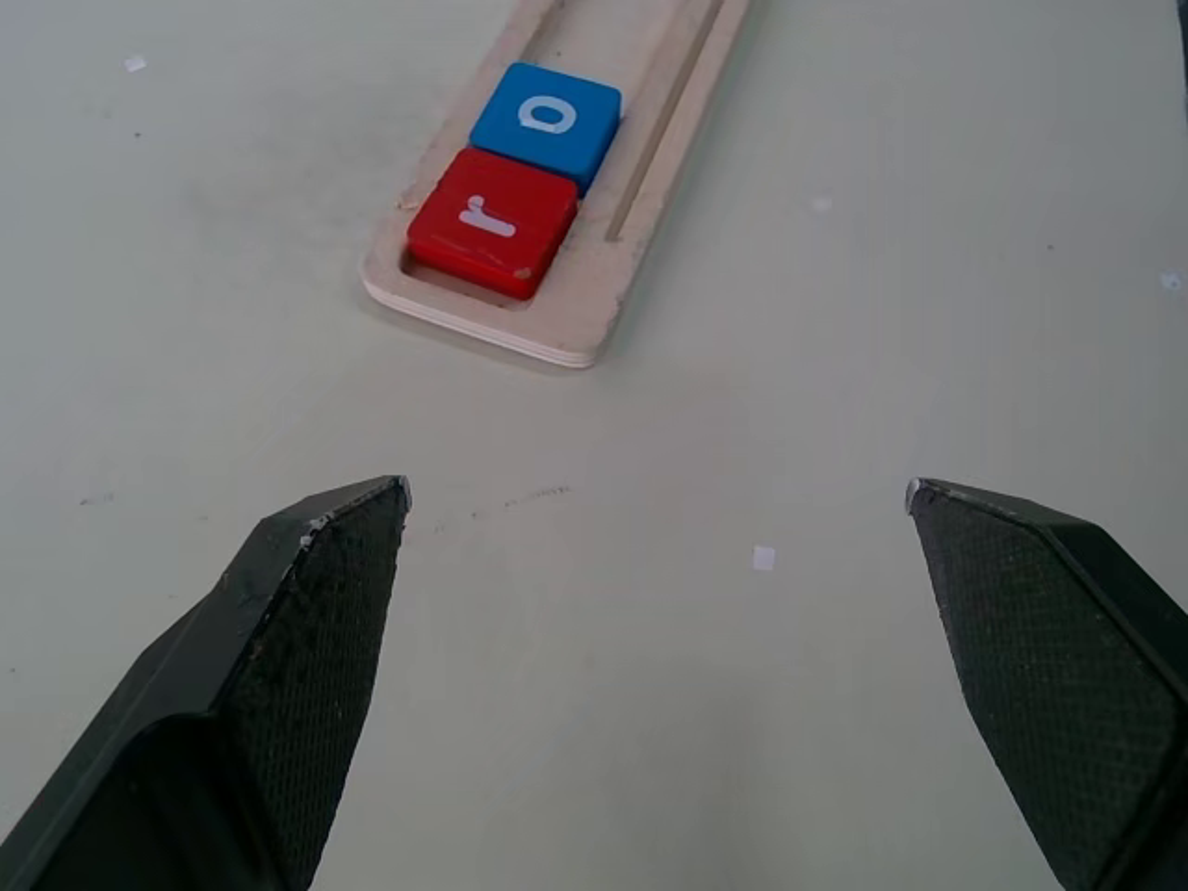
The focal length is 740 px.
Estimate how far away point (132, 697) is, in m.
0.058
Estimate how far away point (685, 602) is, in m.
0.144
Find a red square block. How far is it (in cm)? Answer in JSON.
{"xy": [496, 218], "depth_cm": 16.8}
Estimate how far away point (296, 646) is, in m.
0.067
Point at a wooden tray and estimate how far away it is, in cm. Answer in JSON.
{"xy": [661, 51], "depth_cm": 20.0}
